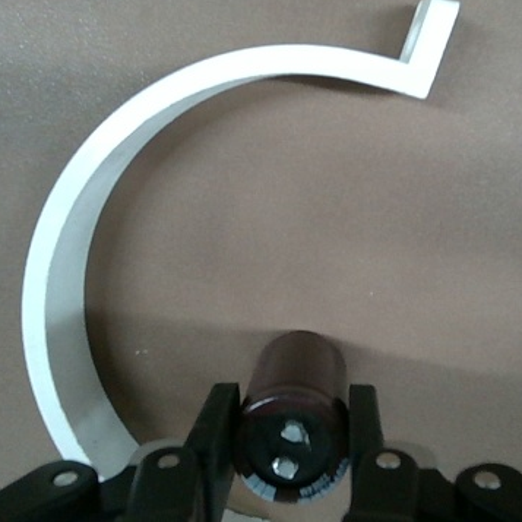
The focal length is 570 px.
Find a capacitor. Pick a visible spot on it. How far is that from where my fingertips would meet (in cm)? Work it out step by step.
Where the fingertips would meet: at (292, 438), depth ≈ 16.4 cm
Capacitor: at (291, 440), depth ≈ 13.8 cm
Ahead = object depth - fingertip depth = 13.8 - 16.4 = -2.6 cm
Right of the fingertips ≈ 0.2 cm
Down from the fingertips ≈ -0.9 cm
Total distance = √(ahead² + right² + down²) = √((-2.6)² + 0.2² + (-0.9)²) = 2.8 cm
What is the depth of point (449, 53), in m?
0.165
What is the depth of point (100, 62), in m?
0.166
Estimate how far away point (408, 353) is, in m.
0.180
